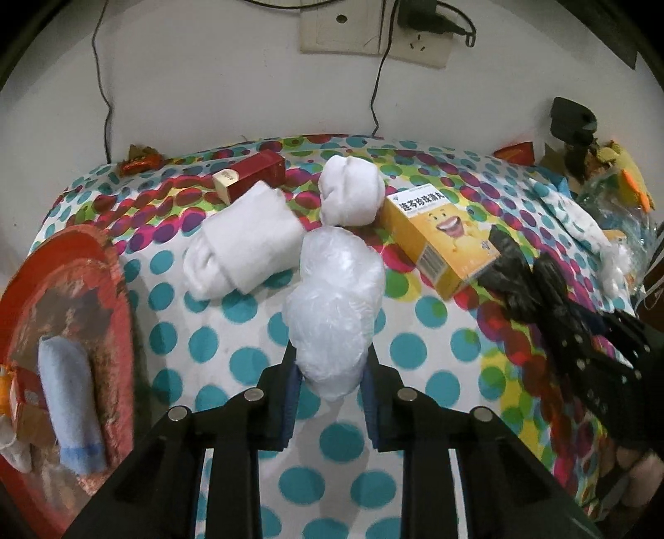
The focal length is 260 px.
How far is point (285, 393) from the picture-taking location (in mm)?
78

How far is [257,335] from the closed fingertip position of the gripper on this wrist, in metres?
0.051

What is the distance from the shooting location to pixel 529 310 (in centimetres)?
15.6

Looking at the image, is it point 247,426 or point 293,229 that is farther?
point 293,229

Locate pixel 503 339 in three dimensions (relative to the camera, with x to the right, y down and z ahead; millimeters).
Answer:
(129, 44, 157)

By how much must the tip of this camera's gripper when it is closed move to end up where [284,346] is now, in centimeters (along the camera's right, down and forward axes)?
(-2.8, 0.5, 2.1)

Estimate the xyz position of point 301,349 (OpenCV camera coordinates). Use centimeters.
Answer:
(-1.2, 2.8, 10.1)

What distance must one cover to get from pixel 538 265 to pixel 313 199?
203mm

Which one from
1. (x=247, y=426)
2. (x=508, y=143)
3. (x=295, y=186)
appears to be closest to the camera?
(x=247, y=426)

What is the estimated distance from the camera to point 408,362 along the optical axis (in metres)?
0.149

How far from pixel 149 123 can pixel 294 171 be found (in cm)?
22.2

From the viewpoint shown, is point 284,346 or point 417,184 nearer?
point 284,346

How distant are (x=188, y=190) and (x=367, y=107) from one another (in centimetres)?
23.1

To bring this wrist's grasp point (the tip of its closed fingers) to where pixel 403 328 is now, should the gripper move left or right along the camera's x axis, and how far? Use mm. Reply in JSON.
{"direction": "right", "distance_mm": 47}

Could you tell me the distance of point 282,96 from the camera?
240 millimetres

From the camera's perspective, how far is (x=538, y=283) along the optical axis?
6.10 inches

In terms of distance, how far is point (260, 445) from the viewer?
0.198ft

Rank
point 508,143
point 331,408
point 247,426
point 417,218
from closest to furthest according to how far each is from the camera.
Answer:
point 247,426
point 331,408
point 417,218
point 508,143

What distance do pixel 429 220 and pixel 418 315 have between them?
6.9cm

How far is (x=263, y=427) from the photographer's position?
6.5cm

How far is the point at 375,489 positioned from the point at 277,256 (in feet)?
0.480

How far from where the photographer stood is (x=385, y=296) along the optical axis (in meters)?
0.174

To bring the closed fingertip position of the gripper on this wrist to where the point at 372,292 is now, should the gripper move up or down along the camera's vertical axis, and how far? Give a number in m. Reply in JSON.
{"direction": "up", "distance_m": 0.030}

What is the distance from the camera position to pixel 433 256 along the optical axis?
0.164m

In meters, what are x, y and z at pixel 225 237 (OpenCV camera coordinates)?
(-0.059, -0.025, 0.134)

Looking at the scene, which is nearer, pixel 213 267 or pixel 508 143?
pixel 213 267

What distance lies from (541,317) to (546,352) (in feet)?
0.101
